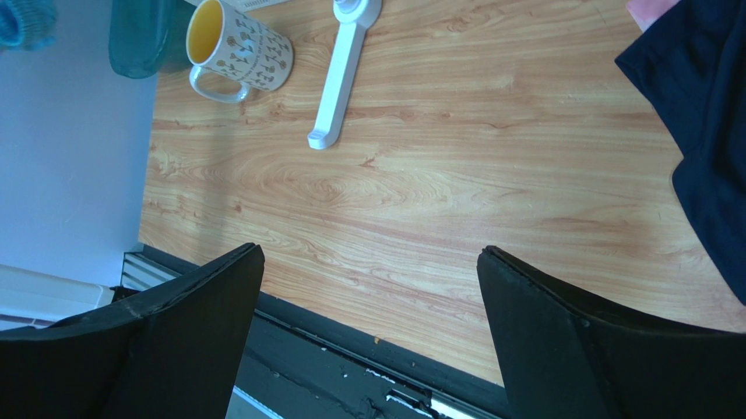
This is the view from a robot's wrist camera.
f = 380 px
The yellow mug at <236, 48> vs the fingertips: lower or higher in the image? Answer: higher
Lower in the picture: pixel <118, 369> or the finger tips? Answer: pixel <118, 369>
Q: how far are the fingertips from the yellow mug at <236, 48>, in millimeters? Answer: 425 mm
